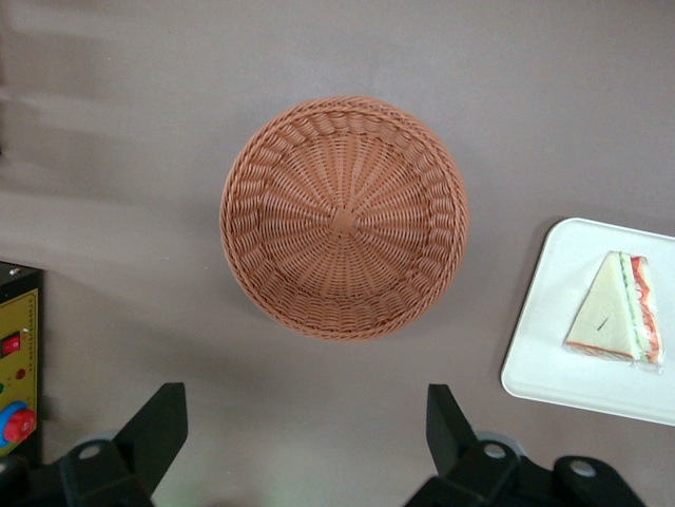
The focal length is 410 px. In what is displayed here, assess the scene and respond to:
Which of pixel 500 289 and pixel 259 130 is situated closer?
pixel 259 130

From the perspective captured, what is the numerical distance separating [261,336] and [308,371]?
8.6cm

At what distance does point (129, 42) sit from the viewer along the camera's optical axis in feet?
1.611

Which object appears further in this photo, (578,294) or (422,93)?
(578,294)

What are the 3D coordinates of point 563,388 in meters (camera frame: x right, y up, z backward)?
(0.325, -0.187, -0.591)

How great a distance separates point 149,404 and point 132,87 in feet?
1.626

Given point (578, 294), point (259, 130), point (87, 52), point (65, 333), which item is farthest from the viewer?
point (65, 333)

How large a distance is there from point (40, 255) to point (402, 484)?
0.633 metres

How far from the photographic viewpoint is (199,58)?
49.3 cm

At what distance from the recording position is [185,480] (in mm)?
652

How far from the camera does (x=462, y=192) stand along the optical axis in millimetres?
467

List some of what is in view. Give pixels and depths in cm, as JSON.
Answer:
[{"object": "basket", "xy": [345, 217], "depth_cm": 52.1}, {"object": "cream tray", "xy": [548, 354], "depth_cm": 57.8}, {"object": "pale triangle", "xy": [614, 324], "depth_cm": 49.2}]

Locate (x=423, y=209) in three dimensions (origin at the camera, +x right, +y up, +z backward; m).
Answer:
(0.106, 0.063, -0.520)

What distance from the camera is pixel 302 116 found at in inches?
17.88

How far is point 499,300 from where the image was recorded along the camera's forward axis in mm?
562

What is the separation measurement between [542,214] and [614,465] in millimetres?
416

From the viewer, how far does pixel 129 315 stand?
1.910ft

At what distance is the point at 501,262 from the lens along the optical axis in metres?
0.549
